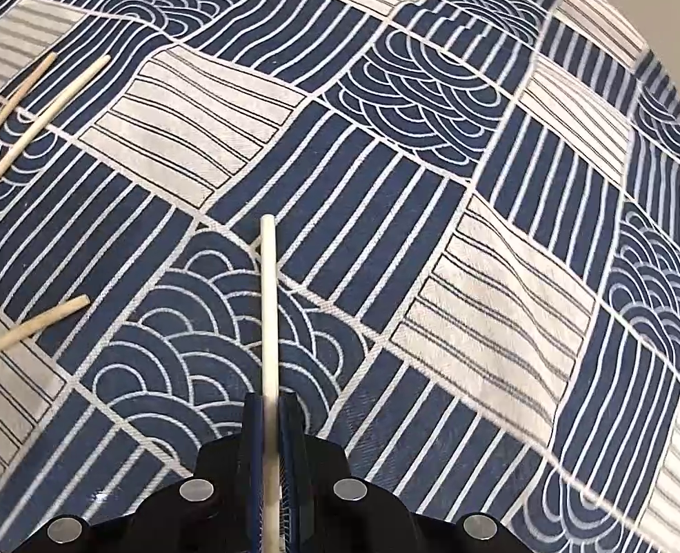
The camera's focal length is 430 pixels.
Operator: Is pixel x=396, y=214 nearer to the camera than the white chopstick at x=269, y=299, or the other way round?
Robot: white chopstick at x=269, y=299
